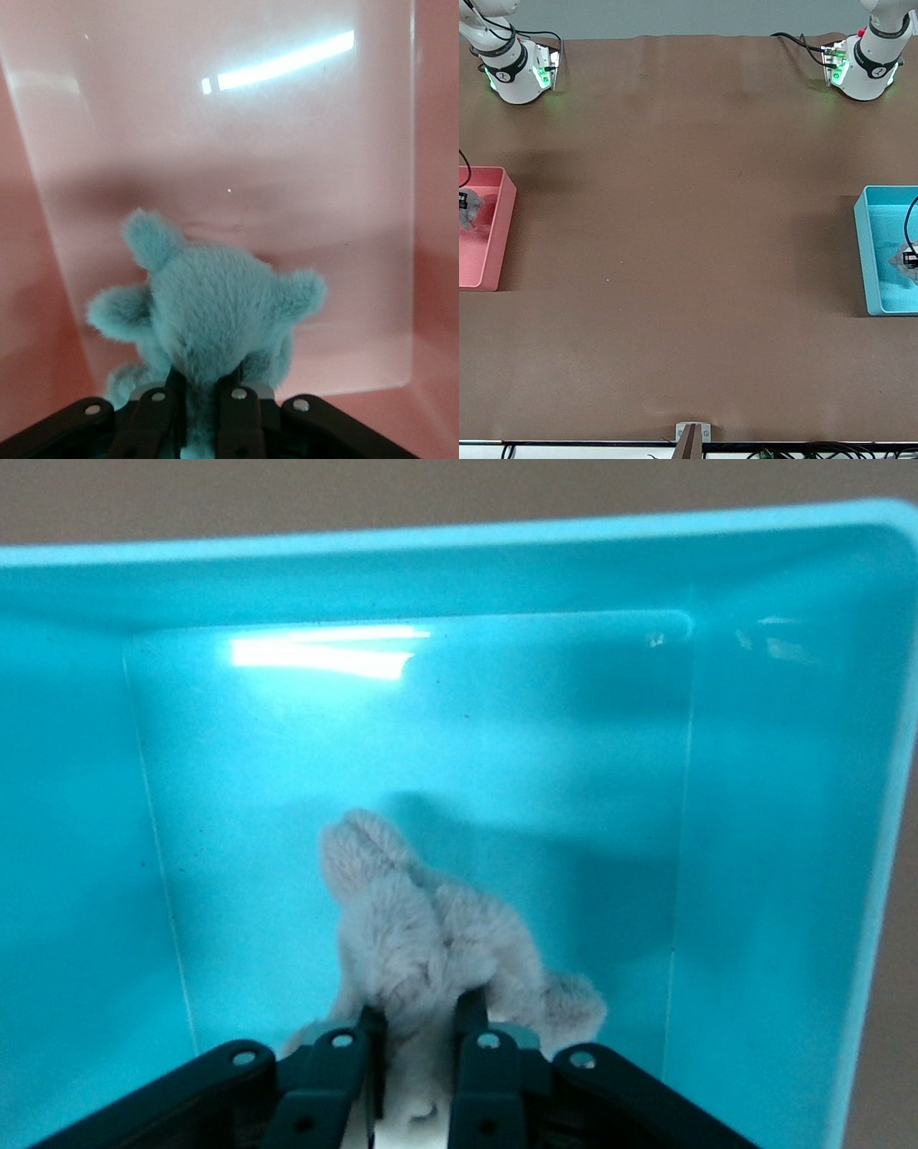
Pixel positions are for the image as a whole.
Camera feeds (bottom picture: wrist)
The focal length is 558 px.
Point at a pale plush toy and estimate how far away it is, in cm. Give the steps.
Pixel: (432, 941)
Edge pixels: (326, 1023), (505, 901)
Apparent size = √((505 − 326)² + (1023 − 901)²) = 217 px
Actual size ≈ 5.8 cm
Distance from the camera = focal length × actual size ÷ apparent size = 558 × 5.8 ÷ 217 = 14.9 cm
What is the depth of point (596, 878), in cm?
23.0
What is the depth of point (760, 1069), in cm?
17.4
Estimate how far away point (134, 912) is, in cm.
22.0
